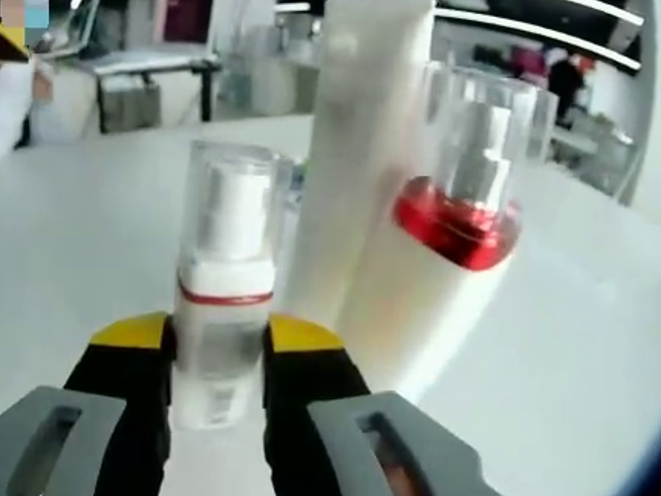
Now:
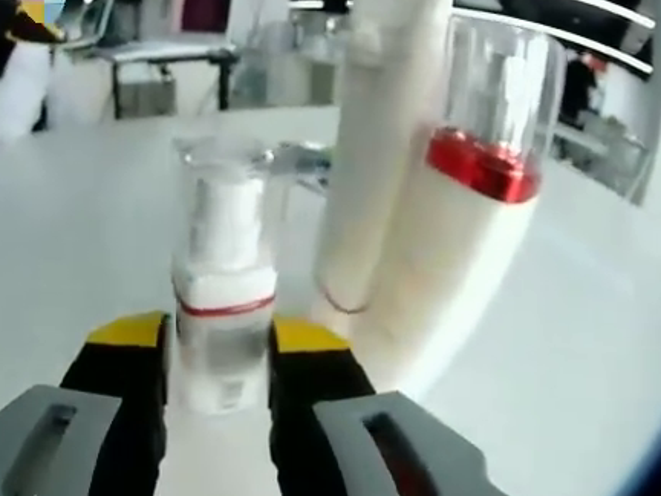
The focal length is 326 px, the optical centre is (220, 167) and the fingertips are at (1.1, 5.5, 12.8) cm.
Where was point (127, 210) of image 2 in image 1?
[115, 224]
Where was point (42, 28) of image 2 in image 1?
[14, 47]
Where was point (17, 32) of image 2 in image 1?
out of view
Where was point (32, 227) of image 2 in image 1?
[17, 246]
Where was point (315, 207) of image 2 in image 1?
[292, 225]
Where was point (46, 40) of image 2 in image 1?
[21, 59]
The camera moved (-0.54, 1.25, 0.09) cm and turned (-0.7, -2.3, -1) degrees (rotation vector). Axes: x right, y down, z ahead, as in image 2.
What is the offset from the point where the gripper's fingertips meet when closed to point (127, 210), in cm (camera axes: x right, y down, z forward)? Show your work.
Same point in image 1: (115, 224)
Lens distortion: too large to triangulate
Estimated depth ≈ 28.4 cm
Right of the camera ≈ -8.3 cm
Down from the camera ≈ 3.9 cm
From the fingertips = (right, down, depth) - fingertips = (-8.3, 3.9, 28.4) - (1.1, 5.5, 12.8) = (-9.4, -1.6, 15.6) cm
Would the fingertips close on that exact spot? no
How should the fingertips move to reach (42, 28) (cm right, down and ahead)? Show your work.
Same point in image 1: (14, 47)
Lens distortion: too large to triangulate
Estimated depth ≈ 20.5 cm
Right of the camera ≈ -13.6 cm
Down from the camera ≈ -10.6 cm
From the fingertips = (right, down, depth) - fingertips = (-13.6, -10.6, 20.5) - (1.1, 5.5, 12.8) = (-14.7, -16.1, 7.7) cm
Would the fingertips close on that exact spot? no
